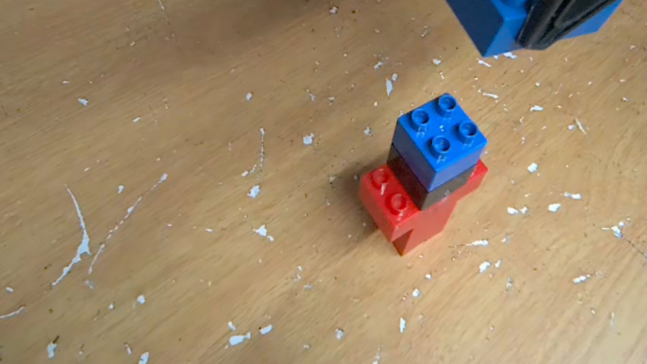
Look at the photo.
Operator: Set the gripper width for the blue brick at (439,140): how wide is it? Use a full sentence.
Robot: Width-wise, the blue brick at (439,140) comes in at 35 mm.
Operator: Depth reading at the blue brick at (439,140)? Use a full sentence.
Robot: Seen from the camera, the blue brick at (439,140) lies at a depth of 234 mm.
